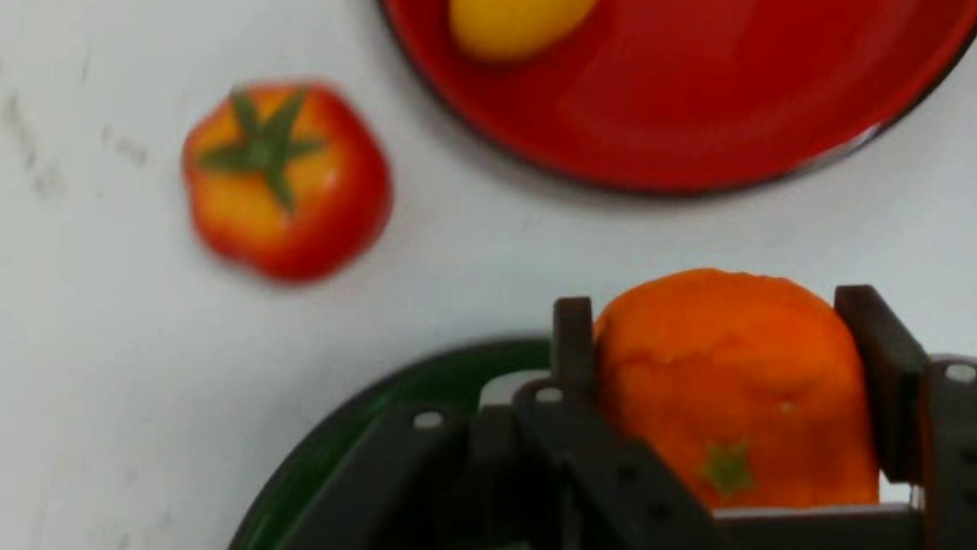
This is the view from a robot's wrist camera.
Prompt: Identify the one closer to the camera: the red plate or the orange fruit.
Response: orange fruit

Prompt: What is the distance between the camera and the red tomato in cm?
Response: 35.8

Prompt: Hey, how wide's the red tomato in cm?
Response: 6.9

